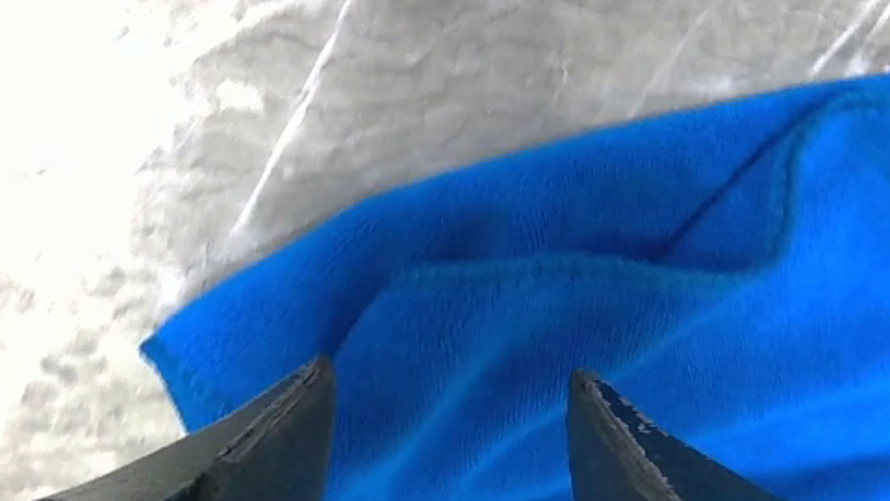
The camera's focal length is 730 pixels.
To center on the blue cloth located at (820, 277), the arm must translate right.
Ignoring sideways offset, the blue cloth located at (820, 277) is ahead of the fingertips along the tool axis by 1.9 inches.
